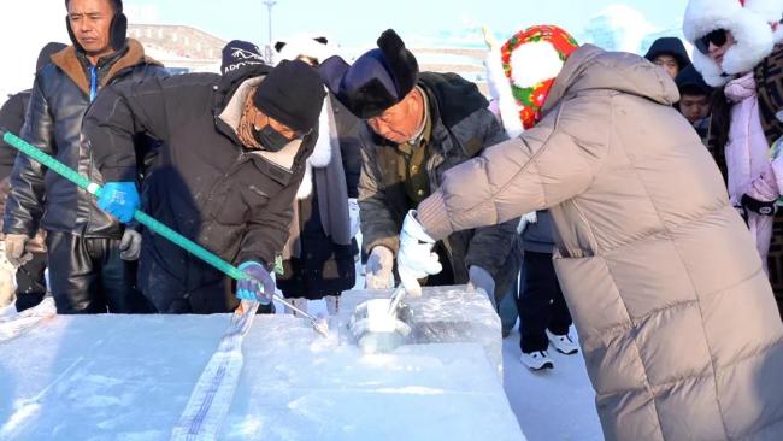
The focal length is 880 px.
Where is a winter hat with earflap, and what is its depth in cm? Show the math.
Pixel: (528, 72)
Edge pixels: (504, 125), (549, 25)
Size in the image = sqrt((549 - 504)^2 + (125 - 25)^2) = 110 px
Actual size ≈ 32.1 cm
Distance from the camera = focal length * actual size / size in the image = 880 * 32.1 / 110 = 256.8 cm
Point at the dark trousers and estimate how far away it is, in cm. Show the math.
Pixel: (92, 276)
Edge pixels: (46, 243), (151, 311)
Size in the image = sqrt((151 - 46)^2 + (311 - 243)^2) = 125 px
Actual size ≈ 54.5 cm
Distance from the camera = focal length * actual size / size in the image = 880 * 54.5 / 125 = 383.7 cm
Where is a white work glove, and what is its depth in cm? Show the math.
Pixel: (416, 256)
Edge pixels: (413, 210), (417, 295)
Size in the image = sqrt((417 - 413)^2 + (295 - 210)^2) = 85 px
Actual size ≈ 25.8 cm
Distance from the camera = focal length * actual size / size in the image = 880 * 25.8 / 85 = 267.1 cm
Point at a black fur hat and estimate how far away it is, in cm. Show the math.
Pixel: (372, 77)
Edge pixels: (331, 92), (414, 60)
Size in the image = sqrt((414 - 331)^2 + (92 - 60)^2) = 89 px
Actual size ≈ 30.4 cm
Distance from the camera = focal length * actual size / size in the image = 880 * 30.4 / 89 = 300.6 cm
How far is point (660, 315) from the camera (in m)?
2.39
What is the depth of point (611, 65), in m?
2.40
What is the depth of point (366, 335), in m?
2.31
